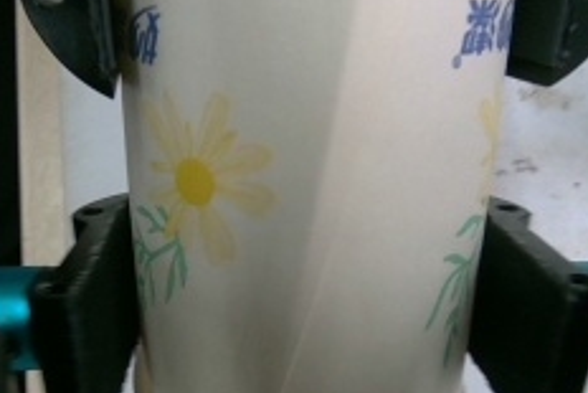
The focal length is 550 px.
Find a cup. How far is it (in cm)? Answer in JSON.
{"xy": [313, 69], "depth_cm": 5.4}
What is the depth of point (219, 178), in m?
0.06
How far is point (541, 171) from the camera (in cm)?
19.9
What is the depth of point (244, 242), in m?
0.06
